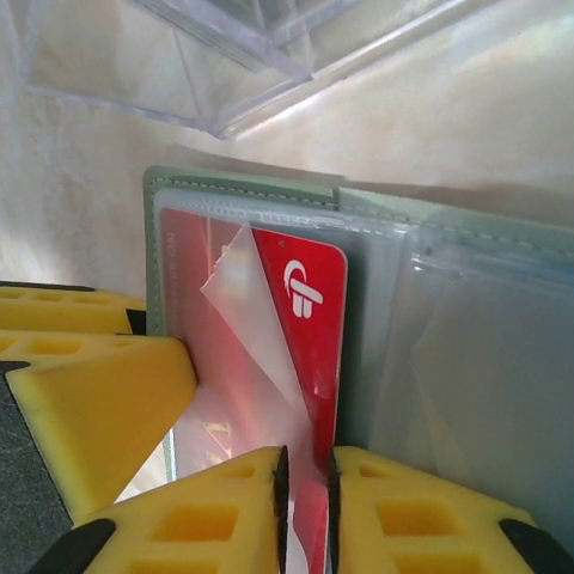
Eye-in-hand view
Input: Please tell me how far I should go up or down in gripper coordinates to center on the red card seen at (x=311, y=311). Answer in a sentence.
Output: For the arm to point straight at the red card seen at (x=311, y=311), its up/down shift in the gripper's own frame is 1.3 inches up.
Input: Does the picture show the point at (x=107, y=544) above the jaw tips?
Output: No.
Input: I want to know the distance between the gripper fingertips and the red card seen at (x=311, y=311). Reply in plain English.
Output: Straight-line range from the fingertips to the red card seen at (x=311, y=311): 1.3 inches.
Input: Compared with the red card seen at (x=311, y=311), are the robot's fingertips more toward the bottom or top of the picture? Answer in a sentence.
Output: The robot's fingertips are nearer the bottom of the picture than the red card seen at (x=311, y=311).
